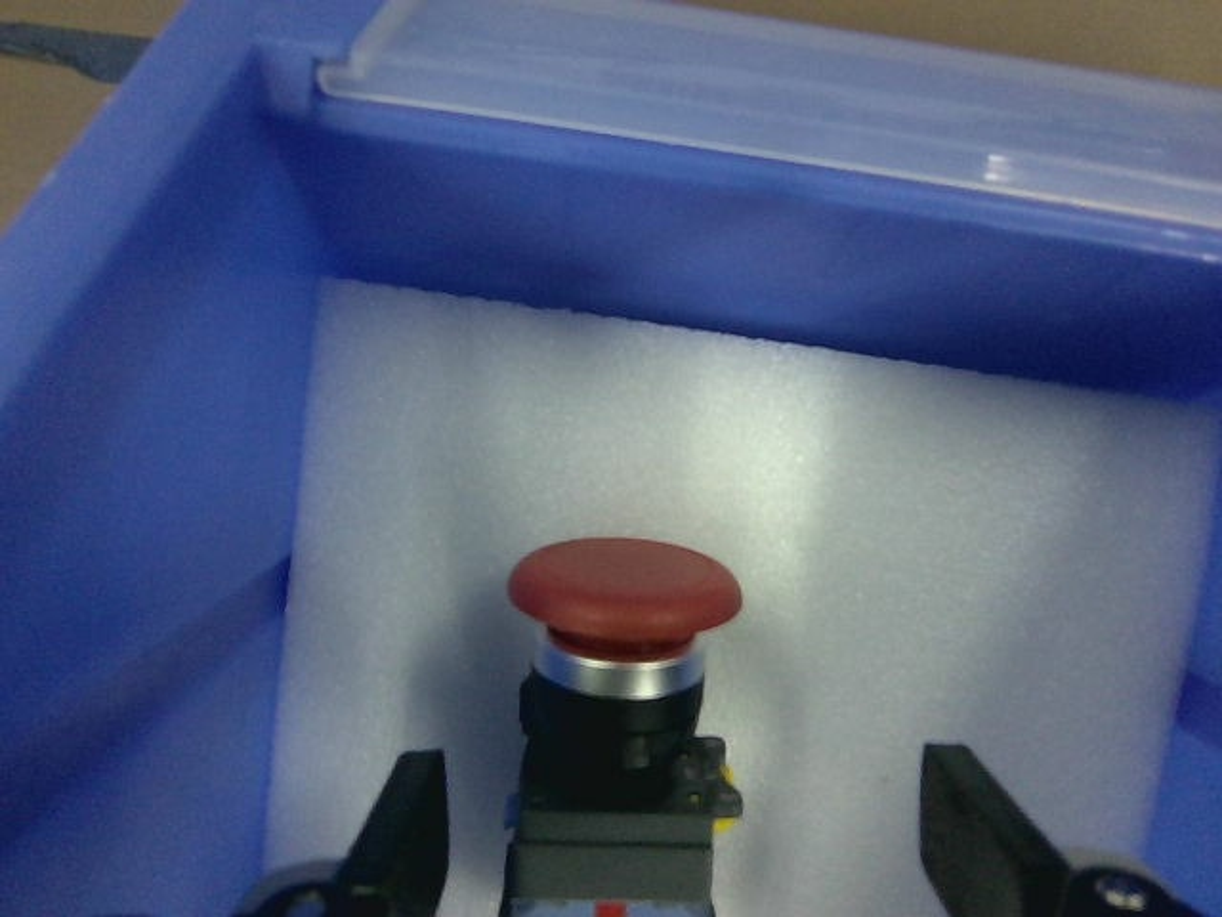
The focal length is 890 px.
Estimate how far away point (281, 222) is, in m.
0.135
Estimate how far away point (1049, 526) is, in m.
0.171
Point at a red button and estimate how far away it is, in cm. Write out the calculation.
Position in the image: (613, 597)
Edge pixels: (512, 599), (739, 599)
Apparent size = 739 - 512 = 227 px
Real size ≈ 3.8 cm
Depth = focal length × real size / apparent size = 890 × 3.8 / 227 = 14.9 cm
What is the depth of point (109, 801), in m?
0.111
